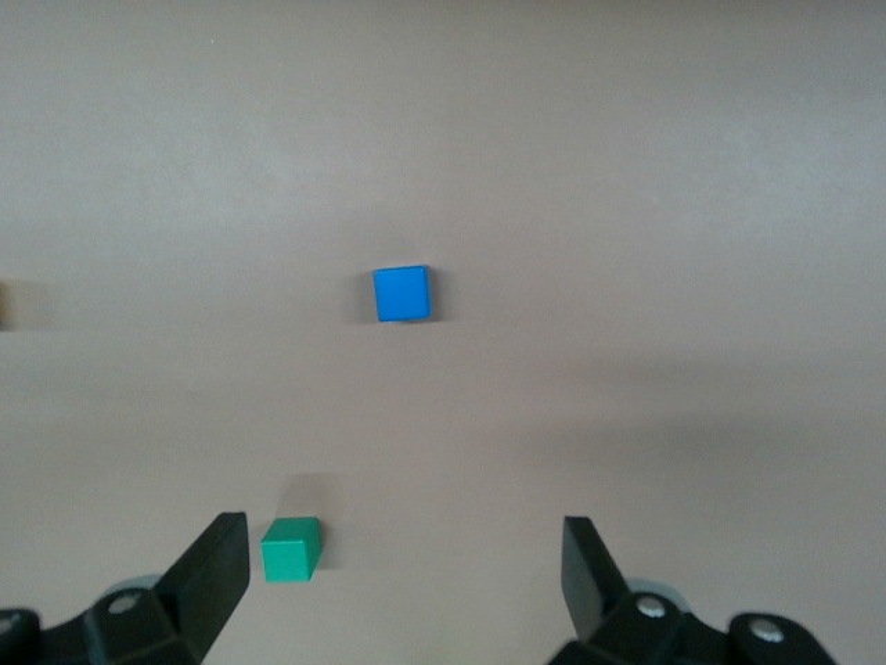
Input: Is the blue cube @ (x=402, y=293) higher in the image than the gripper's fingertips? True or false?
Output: True.
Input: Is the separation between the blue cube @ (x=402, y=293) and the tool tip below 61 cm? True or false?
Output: True.
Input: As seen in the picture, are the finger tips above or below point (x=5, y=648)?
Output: Above.
